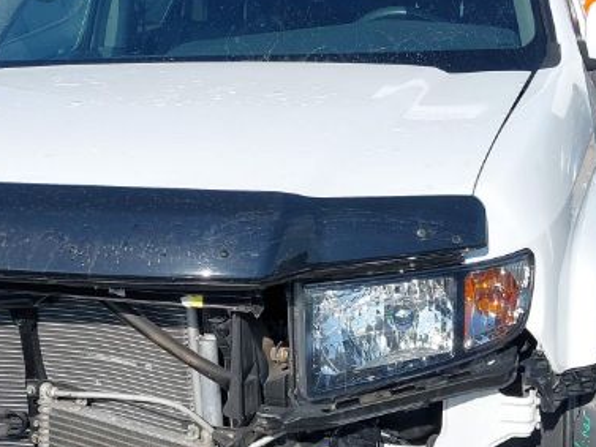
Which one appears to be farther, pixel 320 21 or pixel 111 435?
pixel 320 21

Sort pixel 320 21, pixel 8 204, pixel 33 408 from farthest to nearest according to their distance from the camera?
pixel 320 21, pixel 33 408, pixel 8 204

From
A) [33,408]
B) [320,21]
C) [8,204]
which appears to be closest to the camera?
[8,204]

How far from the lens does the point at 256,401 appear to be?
201 cm

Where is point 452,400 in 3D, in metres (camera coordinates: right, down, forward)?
(0.29, 0.34, 2.05)

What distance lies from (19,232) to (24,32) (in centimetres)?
166

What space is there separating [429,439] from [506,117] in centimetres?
69

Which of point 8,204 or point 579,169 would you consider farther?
point 579,169

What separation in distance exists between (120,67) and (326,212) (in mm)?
1298

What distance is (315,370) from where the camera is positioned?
6.23 feet

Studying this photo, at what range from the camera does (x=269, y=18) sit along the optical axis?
10.1 ft

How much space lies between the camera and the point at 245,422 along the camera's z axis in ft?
6.50

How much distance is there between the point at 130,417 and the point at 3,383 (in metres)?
0.29

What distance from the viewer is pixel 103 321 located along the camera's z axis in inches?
82.4

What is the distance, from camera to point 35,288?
1.92 metres

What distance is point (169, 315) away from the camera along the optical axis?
2.03 m

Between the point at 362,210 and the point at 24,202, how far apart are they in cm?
59

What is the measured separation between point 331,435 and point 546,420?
22.4 inches

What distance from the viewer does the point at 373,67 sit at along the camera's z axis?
2.79 meters

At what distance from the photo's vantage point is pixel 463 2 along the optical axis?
302cm

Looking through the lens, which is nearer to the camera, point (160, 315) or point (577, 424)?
point (160, 315)

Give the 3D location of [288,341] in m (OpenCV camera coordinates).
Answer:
(-0.02, 0.22, 1.95)

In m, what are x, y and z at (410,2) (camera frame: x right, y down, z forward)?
(0.31, -0.62, 3.04)
